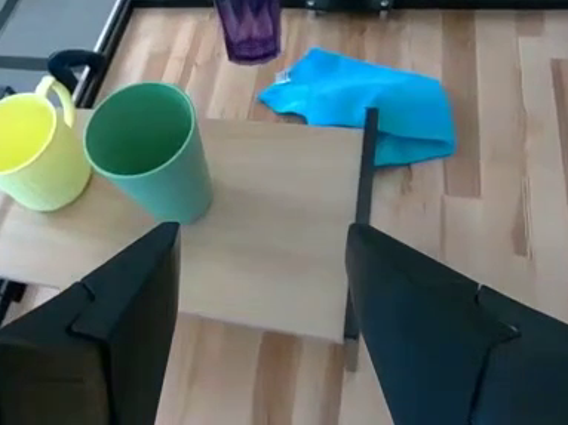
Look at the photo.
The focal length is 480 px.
| fingertip-to-small green cup distance | 12.2 in. |
| distance, fingertips to the yellow handled mug | 16.3 in. |
